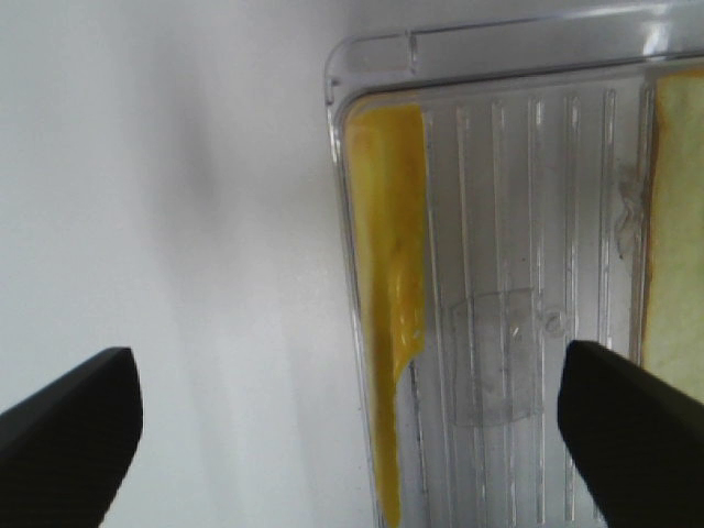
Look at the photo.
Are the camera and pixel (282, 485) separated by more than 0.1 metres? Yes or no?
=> Yes.
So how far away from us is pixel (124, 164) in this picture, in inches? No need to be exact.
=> 7 inches.
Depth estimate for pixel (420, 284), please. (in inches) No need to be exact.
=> 7 inches.
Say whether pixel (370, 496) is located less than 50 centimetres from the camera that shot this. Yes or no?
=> Yes.
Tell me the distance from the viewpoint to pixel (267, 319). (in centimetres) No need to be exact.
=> 19 centimetres.
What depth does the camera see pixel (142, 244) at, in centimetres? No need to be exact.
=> 19 centimetres.
